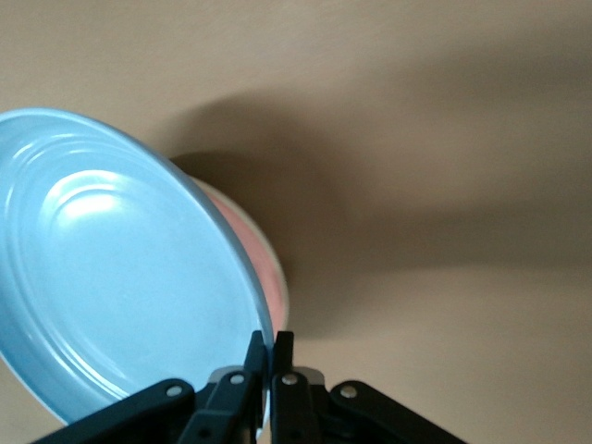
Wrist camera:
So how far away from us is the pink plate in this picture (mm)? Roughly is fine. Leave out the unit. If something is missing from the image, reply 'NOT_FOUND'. 270
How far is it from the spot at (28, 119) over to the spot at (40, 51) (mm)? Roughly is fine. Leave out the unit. 149
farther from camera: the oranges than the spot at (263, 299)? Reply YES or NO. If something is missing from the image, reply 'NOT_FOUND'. NOT_FOUND
